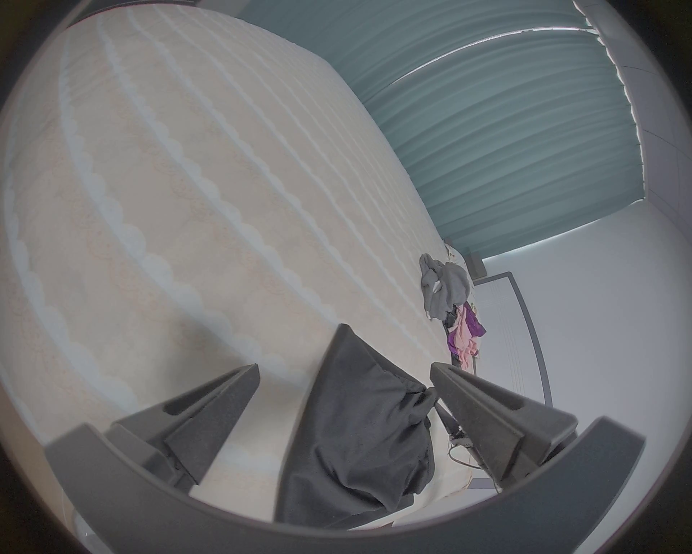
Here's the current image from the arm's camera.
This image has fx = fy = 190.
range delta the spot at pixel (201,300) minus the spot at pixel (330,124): -25.5 centimeters
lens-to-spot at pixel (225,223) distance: 13.9 centimeters
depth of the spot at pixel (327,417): 14.6 centimeters
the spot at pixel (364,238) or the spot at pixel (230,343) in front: the spot at pixel (230,343)
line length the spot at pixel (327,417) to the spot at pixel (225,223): 19.4 centimeters
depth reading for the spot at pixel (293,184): 21.6 centimeters
